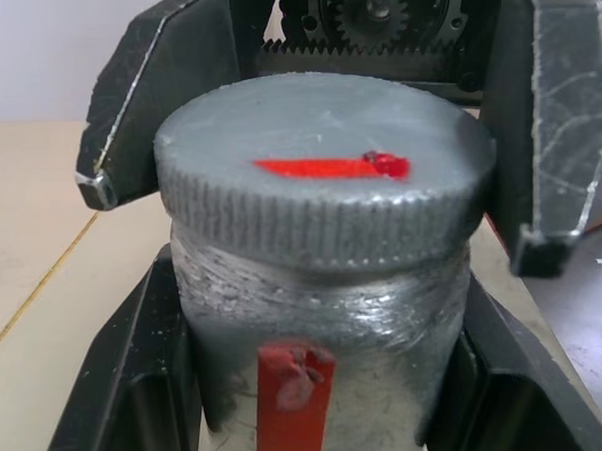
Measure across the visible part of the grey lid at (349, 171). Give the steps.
Actual span ≈ 4.2 cm
Opposite edges: (158, 171), (490, 171)
Span in pixels = 490 - 158 = 332 px
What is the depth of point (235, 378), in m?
0.064
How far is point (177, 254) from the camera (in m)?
0.064
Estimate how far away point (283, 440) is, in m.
0.065
